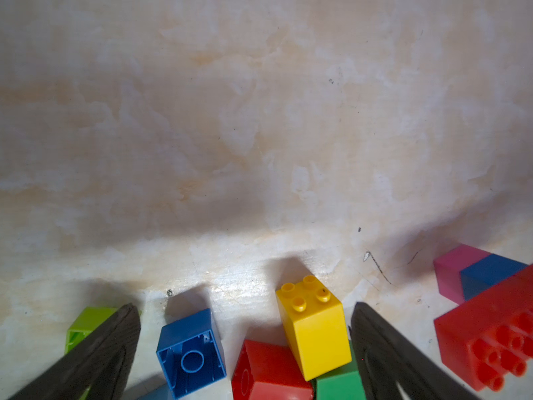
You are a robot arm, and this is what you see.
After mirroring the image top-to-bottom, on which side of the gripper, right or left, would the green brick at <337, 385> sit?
right
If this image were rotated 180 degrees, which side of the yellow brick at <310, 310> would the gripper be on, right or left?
right
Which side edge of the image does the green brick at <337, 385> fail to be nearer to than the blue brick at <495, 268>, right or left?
right
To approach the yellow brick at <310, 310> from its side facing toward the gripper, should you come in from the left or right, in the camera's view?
left
